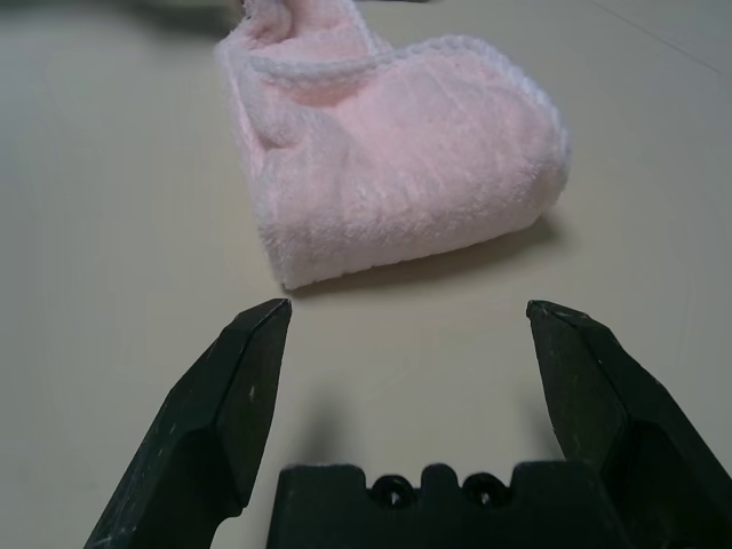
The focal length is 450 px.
How far is the spot at pixel (x=185, y=120) from me, looking through this camera?
25.9 cm

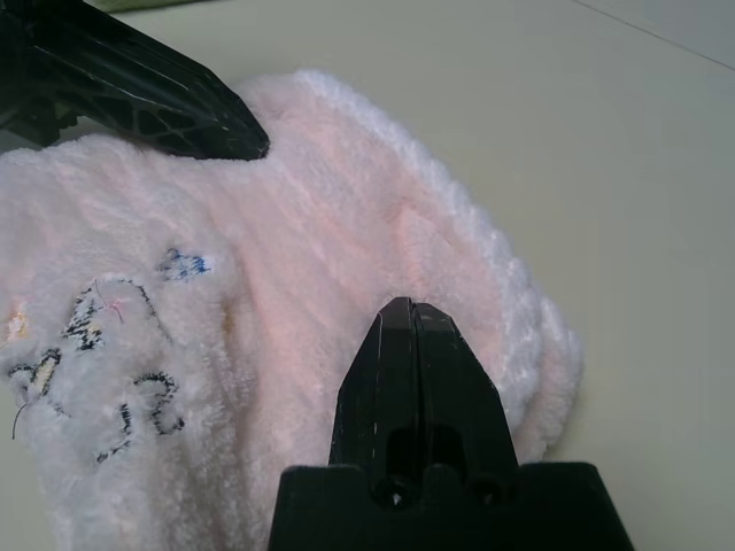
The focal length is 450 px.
How far is the spot at pixel (x=225, y=62) from me, looking through this camera?
26.9 cm

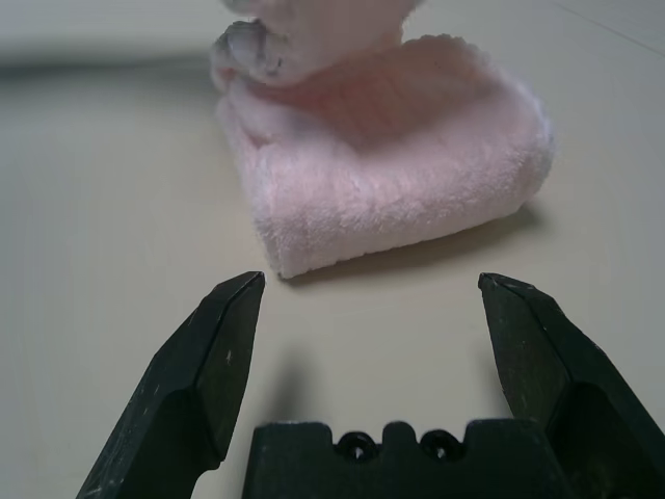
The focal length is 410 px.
How far is the spot at pixel (x=624, y=232) from me, looking through this camera?
21.3 cm

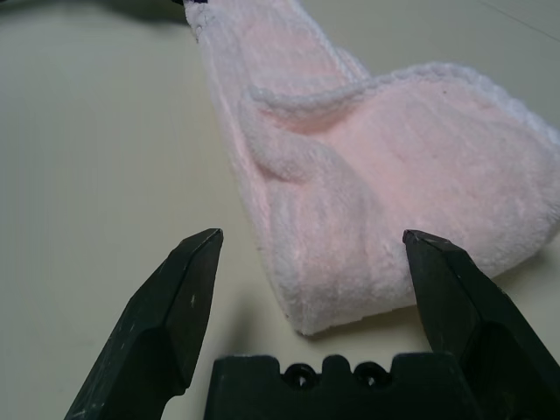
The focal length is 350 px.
How far is the spot at pixel (x=22, y=141) from me, looking through this camera?
20.5 cm

